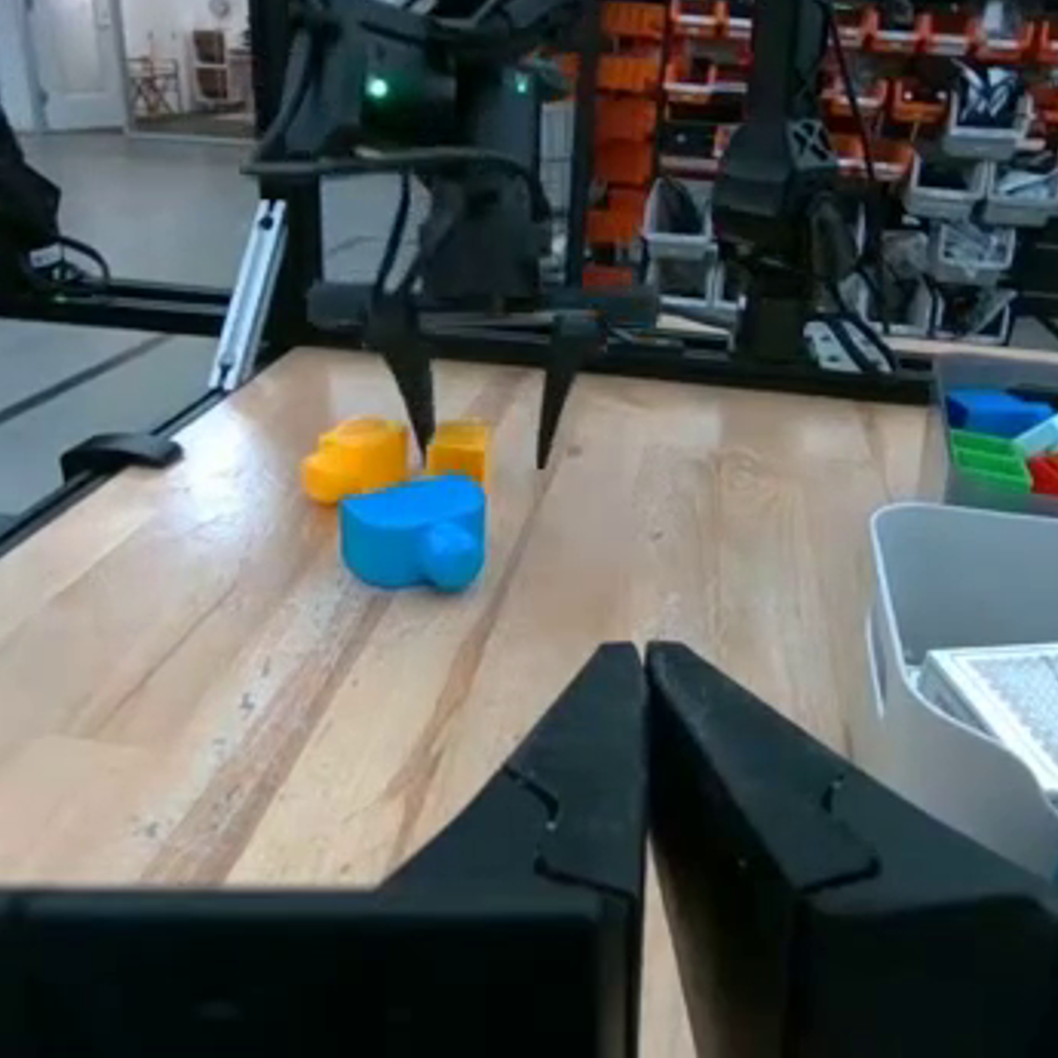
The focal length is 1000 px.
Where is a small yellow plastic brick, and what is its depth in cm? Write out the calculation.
Pixel: (360, 461)
Endpoints: (303, 473), (406, 443)
Apparent size = √((406 − 303)² + (473 − 443)²) = 107 px
Actual size ≈ 5.8 cm
Depth = focal length × actual size / apparent size = 1000 × 5.8 / 107 = 54.2 cm
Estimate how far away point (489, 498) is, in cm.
54.2
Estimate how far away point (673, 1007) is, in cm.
26.2
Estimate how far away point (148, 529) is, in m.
0.491
